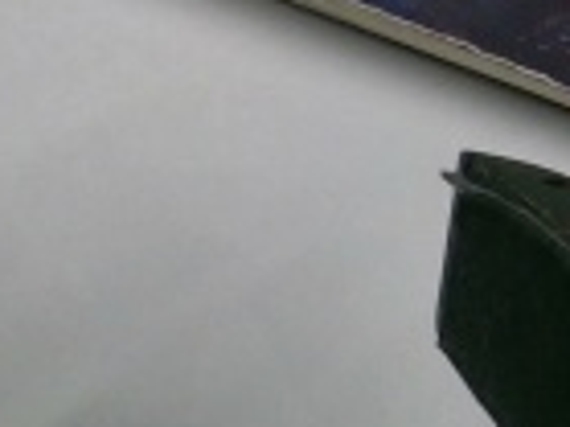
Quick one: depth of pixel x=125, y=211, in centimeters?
15.2 cm
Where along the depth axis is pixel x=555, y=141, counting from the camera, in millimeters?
189 mm
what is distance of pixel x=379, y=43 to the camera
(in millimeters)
193 mm
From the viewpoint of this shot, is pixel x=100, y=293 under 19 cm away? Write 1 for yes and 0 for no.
1
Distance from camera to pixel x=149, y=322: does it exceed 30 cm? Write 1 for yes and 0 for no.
0
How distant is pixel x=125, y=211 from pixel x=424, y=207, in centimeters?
5.5 cm
